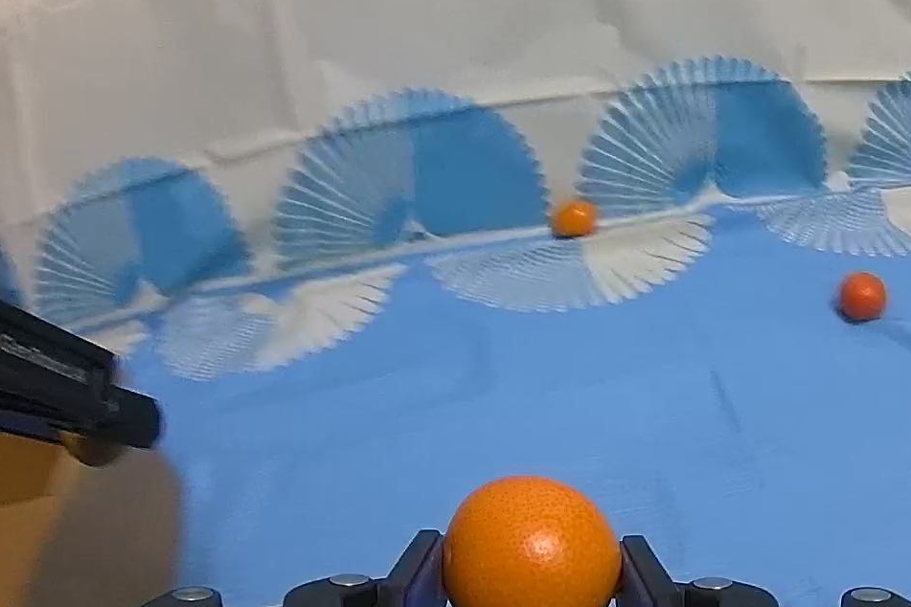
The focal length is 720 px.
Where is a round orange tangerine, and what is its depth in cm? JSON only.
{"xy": [531, 555], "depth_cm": 11.4}
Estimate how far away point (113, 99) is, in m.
0.58
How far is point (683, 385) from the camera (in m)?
0.48
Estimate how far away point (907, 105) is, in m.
0.64
